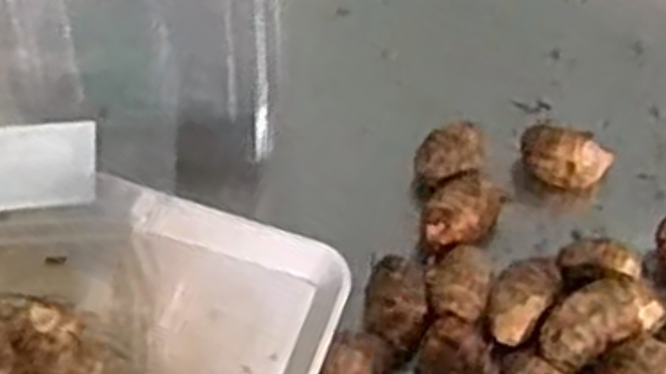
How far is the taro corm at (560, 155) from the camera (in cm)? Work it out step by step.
Edges: (518, 159), (613, 159)
Actual size: about 6.1 cm
Size in the image = 613 - 518 = 95 px
Focal length: about 1160 px
Depth = focal length * actual size / size in the image = 1160 * 6.1 / 95 = 74.5 cm
